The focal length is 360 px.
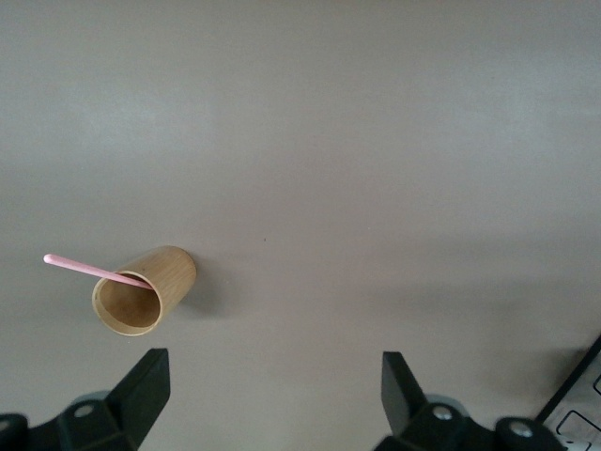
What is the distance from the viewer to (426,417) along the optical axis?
0.10 m

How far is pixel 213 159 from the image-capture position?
50.7 cm

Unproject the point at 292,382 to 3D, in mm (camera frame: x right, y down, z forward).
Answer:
(-16, 244, 568)

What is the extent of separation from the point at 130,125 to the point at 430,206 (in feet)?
1.43

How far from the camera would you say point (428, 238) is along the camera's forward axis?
20.49 inches

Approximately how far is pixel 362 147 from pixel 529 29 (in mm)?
260

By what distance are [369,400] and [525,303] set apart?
0.916 feet

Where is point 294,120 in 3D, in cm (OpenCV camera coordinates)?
(-1.2, -14.5, 49.5)

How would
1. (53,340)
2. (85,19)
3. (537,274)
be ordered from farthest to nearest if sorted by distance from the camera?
(53,340)
(537,274)
(85,19)

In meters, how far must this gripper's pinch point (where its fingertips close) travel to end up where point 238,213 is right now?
0.37

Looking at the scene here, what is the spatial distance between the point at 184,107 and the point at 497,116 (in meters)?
0.43

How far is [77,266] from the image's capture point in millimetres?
349

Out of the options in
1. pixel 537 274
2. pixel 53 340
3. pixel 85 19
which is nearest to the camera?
pixel 85 19

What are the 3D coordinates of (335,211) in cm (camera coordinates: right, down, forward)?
(4.6, -2.1, 51.7)

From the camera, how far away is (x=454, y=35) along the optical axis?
0.47m

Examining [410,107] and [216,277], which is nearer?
[410,107]

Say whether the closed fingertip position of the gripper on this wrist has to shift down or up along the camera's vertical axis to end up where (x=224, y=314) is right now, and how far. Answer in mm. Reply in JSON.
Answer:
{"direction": "down", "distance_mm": 72}

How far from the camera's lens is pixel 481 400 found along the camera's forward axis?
0.57 metres

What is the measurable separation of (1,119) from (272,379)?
1.782ft

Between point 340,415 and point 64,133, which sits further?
point 340,415

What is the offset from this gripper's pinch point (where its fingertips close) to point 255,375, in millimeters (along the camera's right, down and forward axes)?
(-63, 172, 403)

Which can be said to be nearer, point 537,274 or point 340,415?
point 537,274

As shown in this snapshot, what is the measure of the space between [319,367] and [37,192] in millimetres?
493

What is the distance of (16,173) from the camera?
518 mm

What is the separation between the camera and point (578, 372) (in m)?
0.55

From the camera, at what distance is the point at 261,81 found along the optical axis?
487 mm

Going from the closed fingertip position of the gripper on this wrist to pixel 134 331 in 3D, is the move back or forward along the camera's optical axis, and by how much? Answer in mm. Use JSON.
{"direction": "forward", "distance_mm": 258}
